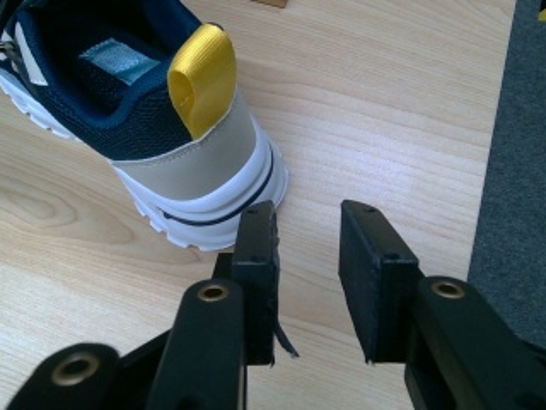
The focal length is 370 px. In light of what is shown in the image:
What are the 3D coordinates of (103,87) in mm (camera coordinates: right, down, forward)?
(-78, -54, 171)

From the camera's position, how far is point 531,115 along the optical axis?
92.5cm

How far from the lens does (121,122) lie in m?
0.13

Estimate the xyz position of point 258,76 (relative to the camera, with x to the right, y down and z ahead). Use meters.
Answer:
(-0.009, -0.084, 0.242)

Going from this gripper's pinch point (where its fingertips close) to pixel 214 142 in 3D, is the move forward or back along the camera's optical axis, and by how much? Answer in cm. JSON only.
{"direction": "forward", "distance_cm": 3.8}

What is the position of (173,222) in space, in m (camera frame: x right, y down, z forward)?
(-0.049, 0.009, 0.185)

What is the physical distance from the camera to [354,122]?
0.23 meters

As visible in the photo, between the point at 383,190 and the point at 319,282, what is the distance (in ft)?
0.21

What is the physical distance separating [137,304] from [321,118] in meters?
0.15

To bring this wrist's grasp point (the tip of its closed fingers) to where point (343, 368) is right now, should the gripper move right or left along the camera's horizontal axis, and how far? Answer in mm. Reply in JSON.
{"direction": "right", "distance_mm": 25}

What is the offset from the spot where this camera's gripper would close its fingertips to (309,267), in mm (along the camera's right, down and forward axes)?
(10, 27, 89)

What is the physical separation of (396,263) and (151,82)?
0.09 m

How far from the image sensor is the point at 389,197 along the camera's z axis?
0.21 meters

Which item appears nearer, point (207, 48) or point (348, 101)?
point (207, 48)

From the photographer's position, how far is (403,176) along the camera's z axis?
0.715ft

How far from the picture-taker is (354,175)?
219mm

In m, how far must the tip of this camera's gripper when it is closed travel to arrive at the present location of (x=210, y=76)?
0.06

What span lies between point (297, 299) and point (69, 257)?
128mm

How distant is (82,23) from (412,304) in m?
0.20

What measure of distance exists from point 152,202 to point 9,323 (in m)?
0.10

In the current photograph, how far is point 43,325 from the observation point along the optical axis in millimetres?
194

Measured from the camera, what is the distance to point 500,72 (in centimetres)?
24.0

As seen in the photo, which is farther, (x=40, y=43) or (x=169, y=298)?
(x=169, y=298)

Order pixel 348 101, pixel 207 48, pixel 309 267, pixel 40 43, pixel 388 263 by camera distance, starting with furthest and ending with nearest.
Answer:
pixel 348 101 → pixel 309 267 → pixel 40 43 → pixel 207 48 → pixel 388 263

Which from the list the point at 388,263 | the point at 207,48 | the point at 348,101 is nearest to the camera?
the point at 388,263

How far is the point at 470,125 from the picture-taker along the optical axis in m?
0.23

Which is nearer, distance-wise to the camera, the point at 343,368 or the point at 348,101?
the point at 343,368
